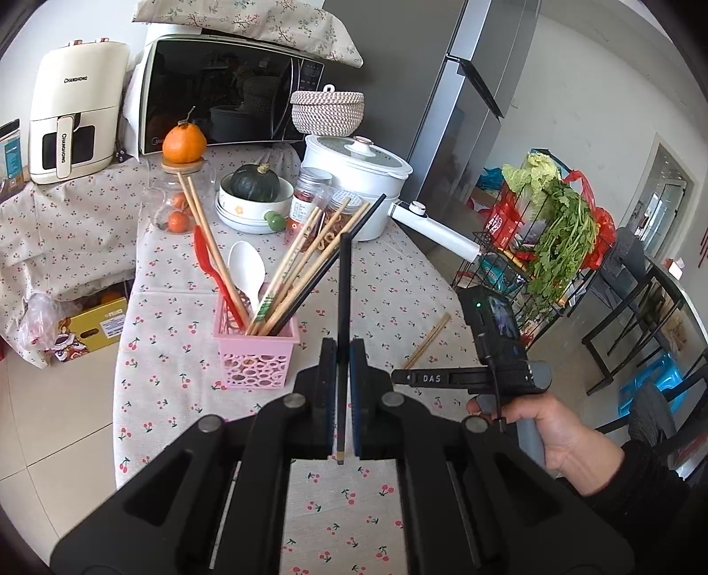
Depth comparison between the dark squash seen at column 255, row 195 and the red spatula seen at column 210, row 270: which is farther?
The dark squash, it's more distant.

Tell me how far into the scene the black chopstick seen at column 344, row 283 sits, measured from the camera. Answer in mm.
139 mm, roughly.

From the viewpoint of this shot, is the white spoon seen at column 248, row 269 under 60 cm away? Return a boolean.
true

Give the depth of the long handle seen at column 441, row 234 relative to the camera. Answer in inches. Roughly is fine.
It's 20 in away.

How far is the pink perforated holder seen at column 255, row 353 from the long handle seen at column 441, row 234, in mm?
About 428 mm.

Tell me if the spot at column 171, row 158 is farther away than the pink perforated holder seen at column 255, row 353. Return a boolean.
true

